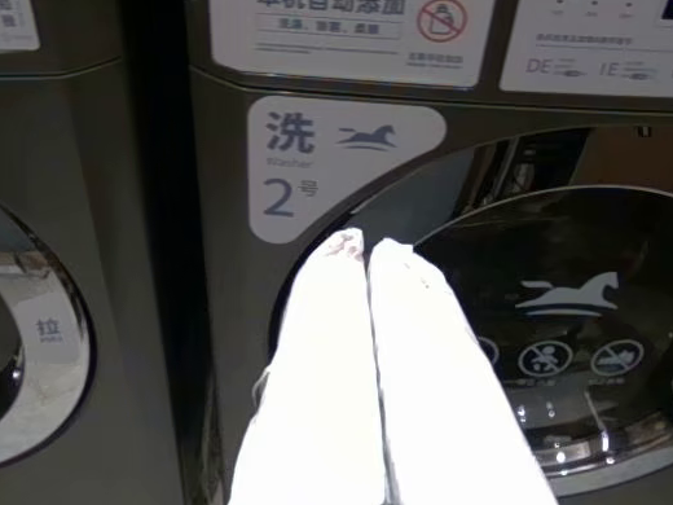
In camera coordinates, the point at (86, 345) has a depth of 84 centimeters.
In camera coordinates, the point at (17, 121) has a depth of 65 centimeters.
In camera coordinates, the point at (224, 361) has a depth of 87 centimeters.
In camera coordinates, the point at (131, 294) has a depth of 81 centimeters.
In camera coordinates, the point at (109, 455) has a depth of 99 centimeters.
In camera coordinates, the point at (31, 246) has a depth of 74 centimeters.
